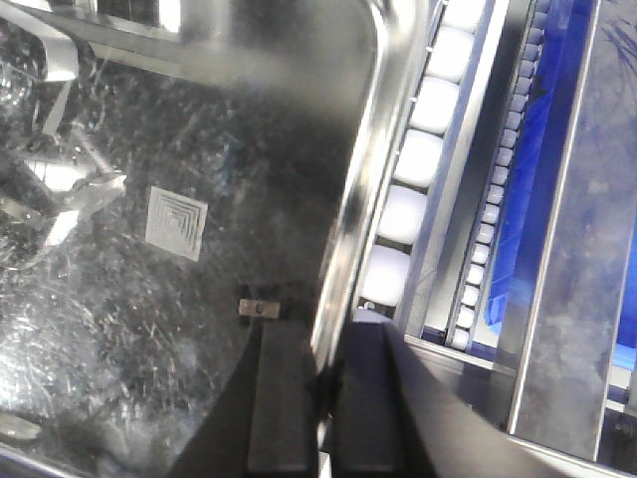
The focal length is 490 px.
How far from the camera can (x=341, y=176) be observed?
5.60 inches

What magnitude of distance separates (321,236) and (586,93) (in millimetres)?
179

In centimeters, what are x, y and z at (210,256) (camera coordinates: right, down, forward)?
(-3.6, 1.2, 16.5)

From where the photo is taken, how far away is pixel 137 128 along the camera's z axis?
167 mm

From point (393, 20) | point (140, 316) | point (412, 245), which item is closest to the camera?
point (393, 20)

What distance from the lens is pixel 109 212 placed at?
0.174 metres

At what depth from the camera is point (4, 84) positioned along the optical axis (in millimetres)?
179

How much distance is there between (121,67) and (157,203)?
47mm

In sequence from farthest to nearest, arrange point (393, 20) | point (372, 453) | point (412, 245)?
point (412, 245), point (393, 20), point (372, 453)

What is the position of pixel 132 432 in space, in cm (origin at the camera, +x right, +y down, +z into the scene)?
(-6.7, 7.6, 18.0)

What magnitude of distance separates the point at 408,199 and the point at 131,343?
16.4 centimetres

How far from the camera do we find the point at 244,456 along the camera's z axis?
0.069 metres

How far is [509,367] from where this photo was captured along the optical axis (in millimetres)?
230

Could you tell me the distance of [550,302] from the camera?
227 mm

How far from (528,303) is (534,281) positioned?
0.035ft

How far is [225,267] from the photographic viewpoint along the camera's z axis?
0.164 metres

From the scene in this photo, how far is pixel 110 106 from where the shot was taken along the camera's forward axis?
6.70 inches

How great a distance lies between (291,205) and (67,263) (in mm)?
89

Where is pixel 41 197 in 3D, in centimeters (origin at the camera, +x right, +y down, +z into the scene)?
(-10.2, -0.9, 18.4)

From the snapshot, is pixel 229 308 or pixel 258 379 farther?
pixel 229 308

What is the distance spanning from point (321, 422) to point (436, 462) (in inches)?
1.46

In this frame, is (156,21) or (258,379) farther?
(156,21)

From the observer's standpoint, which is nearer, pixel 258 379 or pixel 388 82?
pixel 258 379
